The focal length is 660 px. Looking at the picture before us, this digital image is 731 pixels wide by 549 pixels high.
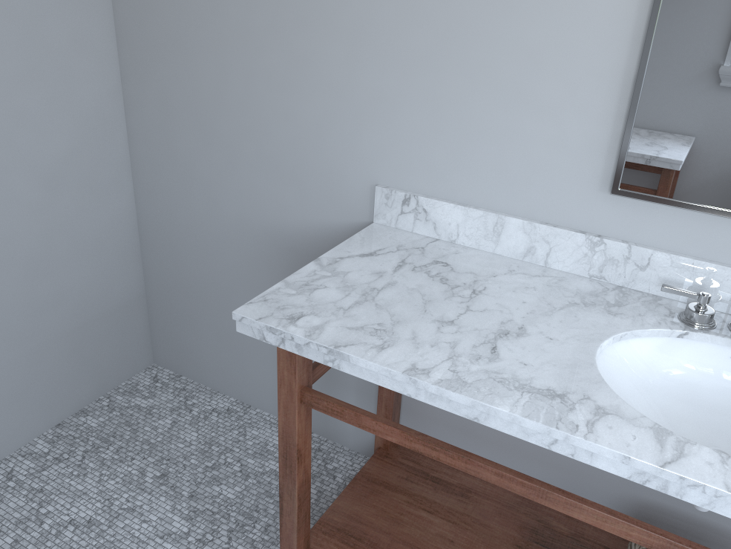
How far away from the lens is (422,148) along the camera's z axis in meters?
1.74

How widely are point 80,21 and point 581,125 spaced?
5.00ft

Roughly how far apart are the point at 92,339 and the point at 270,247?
799 millimetres

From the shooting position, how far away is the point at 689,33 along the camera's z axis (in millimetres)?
1324

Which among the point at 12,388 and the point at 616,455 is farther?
the point at 12,388

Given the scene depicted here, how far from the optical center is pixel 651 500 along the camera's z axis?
179cm

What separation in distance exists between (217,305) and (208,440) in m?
0.48

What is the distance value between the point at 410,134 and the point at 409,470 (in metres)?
1.00

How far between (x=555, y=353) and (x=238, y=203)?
47.8 inches

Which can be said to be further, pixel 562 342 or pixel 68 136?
pixel 68 136

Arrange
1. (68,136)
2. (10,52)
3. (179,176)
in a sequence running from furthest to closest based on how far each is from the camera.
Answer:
(179,176)
(68,136)
(10,52)

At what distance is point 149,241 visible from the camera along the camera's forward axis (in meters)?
2.44

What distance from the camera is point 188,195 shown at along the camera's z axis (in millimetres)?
2247

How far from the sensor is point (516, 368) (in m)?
1.26

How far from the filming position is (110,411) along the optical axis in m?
2.43

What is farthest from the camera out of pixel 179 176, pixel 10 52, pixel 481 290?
pixel 179 176

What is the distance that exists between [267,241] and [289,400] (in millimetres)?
798

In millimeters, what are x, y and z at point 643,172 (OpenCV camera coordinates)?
(617, -226, 1464)

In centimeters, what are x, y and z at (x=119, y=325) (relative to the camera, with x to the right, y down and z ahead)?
(-93, 19, 249)

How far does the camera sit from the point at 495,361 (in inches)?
50.3

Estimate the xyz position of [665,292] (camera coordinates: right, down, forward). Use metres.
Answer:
(0.70, 0.04, 1.54)

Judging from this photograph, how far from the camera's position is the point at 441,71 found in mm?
1639
